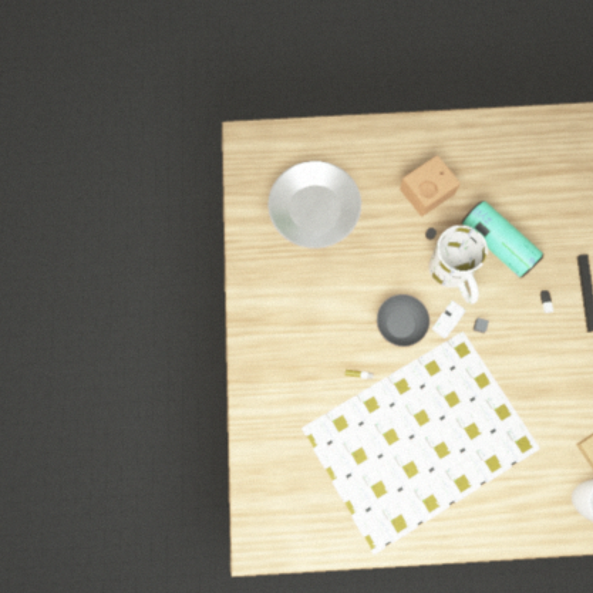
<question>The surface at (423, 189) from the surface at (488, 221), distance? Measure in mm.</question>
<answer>117 mm</answer>
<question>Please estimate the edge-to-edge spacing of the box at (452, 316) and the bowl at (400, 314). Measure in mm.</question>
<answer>14 mm</answer>
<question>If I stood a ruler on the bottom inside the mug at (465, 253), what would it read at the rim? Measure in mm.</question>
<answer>86 mm</answer>
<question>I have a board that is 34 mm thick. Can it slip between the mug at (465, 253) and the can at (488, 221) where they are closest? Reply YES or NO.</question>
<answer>NO</answer>
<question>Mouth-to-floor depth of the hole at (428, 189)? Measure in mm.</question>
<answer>10 mm</answer>
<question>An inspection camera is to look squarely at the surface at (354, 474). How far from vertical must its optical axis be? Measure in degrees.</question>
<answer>0°</answer>
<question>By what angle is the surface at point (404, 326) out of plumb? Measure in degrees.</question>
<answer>89°</answer>
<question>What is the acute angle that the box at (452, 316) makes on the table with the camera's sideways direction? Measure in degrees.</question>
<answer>52°</answer>
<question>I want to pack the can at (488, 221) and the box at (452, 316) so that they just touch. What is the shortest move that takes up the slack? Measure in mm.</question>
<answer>98 mm</answer>
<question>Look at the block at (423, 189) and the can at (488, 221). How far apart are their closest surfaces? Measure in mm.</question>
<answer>43 mm</answer>
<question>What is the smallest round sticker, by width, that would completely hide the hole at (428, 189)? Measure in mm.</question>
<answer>31 mm</answer>
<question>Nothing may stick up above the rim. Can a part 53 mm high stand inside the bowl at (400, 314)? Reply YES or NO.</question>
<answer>NO</answer>
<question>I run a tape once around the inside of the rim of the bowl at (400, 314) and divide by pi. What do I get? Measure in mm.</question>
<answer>81 mm</answer>
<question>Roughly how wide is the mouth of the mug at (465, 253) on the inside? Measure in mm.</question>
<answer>70 mm</answer>
